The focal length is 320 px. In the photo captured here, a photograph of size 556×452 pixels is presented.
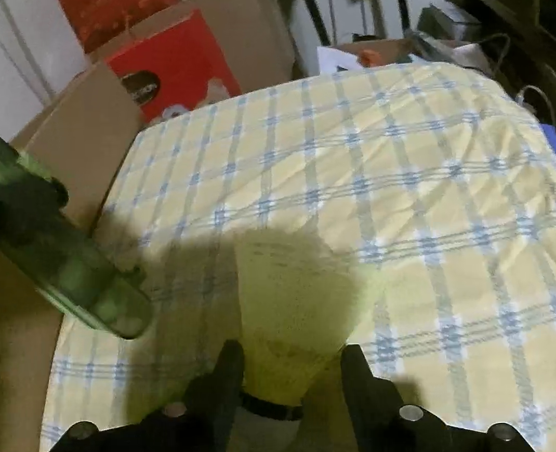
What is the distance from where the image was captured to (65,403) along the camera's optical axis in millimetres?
151

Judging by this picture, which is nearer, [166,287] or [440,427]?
[440,427]

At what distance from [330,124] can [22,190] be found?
196 mm

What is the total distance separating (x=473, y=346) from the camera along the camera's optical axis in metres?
0.11

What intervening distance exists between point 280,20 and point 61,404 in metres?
0.79

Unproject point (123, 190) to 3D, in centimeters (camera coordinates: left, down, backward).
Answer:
(13.9, -3.5, -26.4)

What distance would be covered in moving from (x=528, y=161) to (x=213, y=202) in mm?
206

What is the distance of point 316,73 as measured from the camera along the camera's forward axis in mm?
936

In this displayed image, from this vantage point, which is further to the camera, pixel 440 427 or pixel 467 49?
pixel 467 49

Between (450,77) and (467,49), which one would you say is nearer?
(450,77)

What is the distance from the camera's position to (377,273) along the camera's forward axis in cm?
14.4

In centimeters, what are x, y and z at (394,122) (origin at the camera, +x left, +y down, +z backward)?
(-7.9, -7.3, -20.4)

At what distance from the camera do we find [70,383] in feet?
0.52

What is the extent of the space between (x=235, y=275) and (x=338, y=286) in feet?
0.27

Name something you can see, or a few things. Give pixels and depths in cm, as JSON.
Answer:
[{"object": "yellow shuttlecock", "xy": [290, 318], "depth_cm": 10.0}]

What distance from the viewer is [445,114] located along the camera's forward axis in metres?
0.19

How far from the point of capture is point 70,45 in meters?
0.49

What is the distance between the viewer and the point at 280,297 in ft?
0.33
